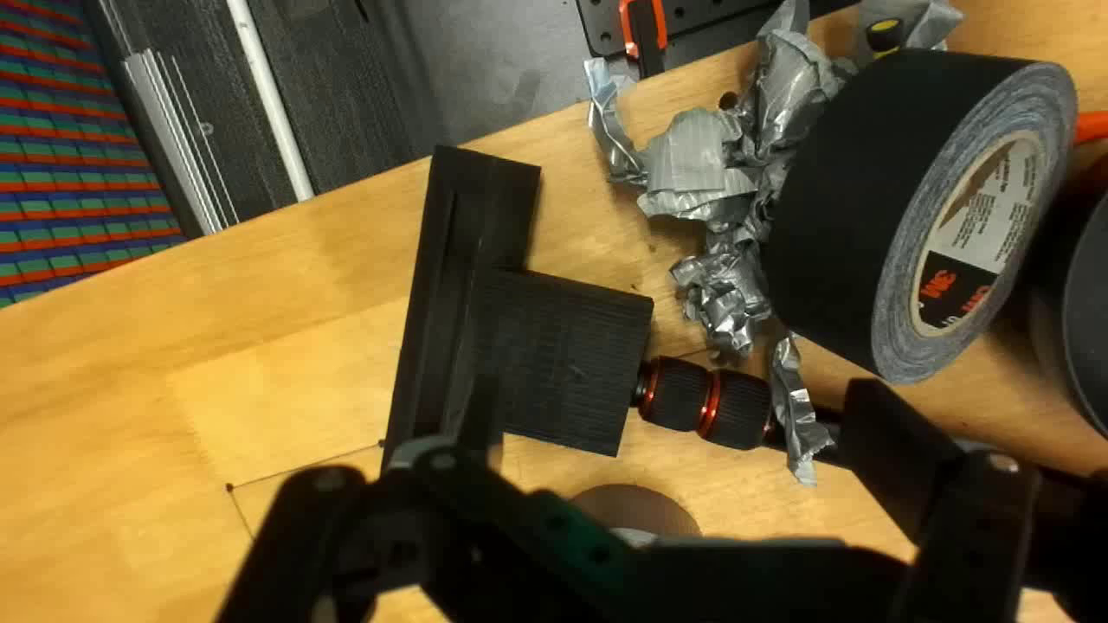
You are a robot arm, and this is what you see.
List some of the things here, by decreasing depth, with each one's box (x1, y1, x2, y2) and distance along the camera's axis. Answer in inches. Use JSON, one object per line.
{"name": "white metal pole", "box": [227, 0, 314, 201], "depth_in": 48.2}
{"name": "brown round object", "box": [571, 485, 700, 537], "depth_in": 13.5}
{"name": "black plastic tool head", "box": [383, 147, 653, 465], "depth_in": 12.2}
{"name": "black tape roll", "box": [763, 50, 1076, 382], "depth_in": 8.2}

